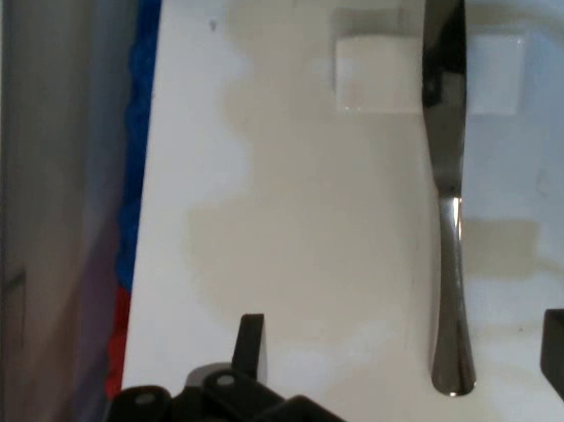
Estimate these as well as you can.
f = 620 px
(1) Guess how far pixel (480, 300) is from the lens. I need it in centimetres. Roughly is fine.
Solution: Around 29 cm
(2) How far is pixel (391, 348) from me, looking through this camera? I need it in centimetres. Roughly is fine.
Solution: Around 32 cm
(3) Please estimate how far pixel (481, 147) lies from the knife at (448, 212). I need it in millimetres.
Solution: Around 32 mm
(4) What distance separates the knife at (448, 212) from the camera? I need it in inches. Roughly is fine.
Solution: Around 11 in
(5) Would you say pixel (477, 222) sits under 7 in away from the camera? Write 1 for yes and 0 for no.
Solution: 0
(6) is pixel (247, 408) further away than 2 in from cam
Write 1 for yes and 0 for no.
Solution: 1
